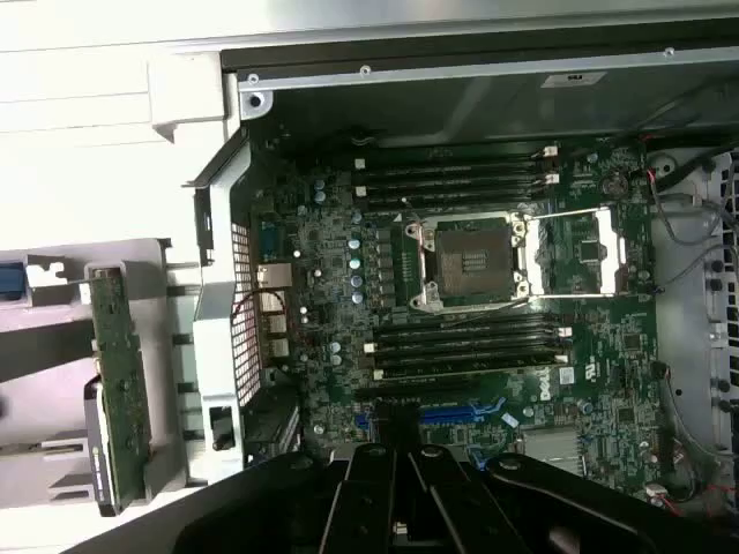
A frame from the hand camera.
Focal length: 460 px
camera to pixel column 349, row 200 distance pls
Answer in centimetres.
34.9 centimetres

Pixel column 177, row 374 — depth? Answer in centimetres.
37.3 centimetres

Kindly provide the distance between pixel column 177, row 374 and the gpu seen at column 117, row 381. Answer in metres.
0.069 metres

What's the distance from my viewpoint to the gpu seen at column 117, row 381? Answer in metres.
0.305 metres

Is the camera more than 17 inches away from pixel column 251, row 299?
No

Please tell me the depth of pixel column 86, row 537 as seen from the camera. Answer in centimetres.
37.8 centimetres

